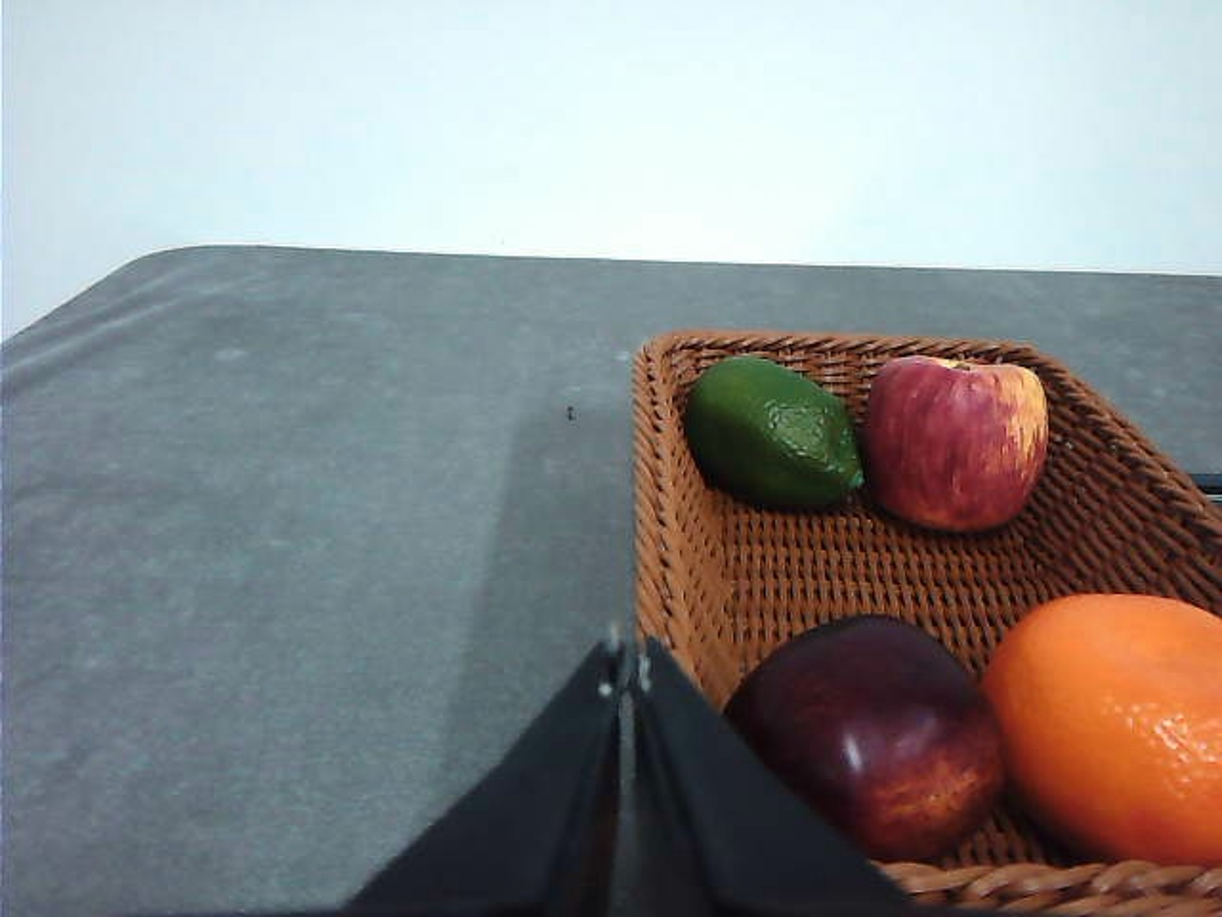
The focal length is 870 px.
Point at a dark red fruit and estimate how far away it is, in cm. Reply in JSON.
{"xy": [867, 730], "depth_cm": 19.9}
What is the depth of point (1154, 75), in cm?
65.4
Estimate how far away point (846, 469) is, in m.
0.35
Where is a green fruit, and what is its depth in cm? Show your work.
Pixel: (770, 430)
Opposite edges: (689, 393), (861, 485)
Size in the image = √((861 - 689)² + (485 - 393)²) = 195 px
Physical size ≈ 8.3 cm
Depth = focal length · physical size / size in the image = 870 · 8.3 / 195 = 37.0 cm
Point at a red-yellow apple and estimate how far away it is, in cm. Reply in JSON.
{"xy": [953, 438], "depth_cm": 33.1}
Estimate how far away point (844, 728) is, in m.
0.20
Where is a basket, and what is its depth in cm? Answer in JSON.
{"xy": [802, 575], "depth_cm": 34.0}
